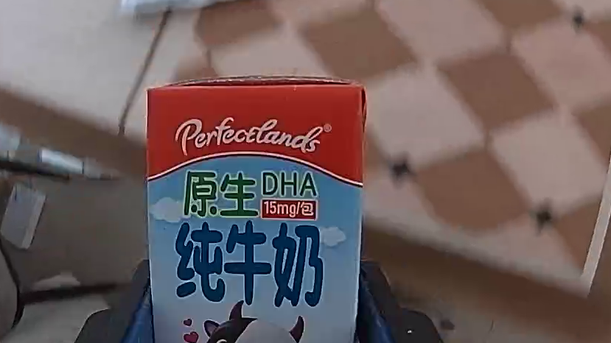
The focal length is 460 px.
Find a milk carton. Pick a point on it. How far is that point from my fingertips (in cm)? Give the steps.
Where the fingertips would meet: pixel (264, 279), depth ≈ 12.9 cm
Milk carton: pixel (254, 165), depth ≈ 9.2 cm
Forward = object depth − fingertip depth = 9.2 − 12.9 = -3.7 cm
Right of the fingertips ≈ -0.2 cm
Down from the fingertips ≈ -3.4 cm
Straight-line distance = √(forward² + right² + down²) = √((-3.7)² + (-0.2)² + (-3.4)²) = 5.0 cm
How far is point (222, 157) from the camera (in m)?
0.093
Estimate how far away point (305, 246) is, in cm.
9.2
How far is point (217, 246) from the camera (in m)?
0.094
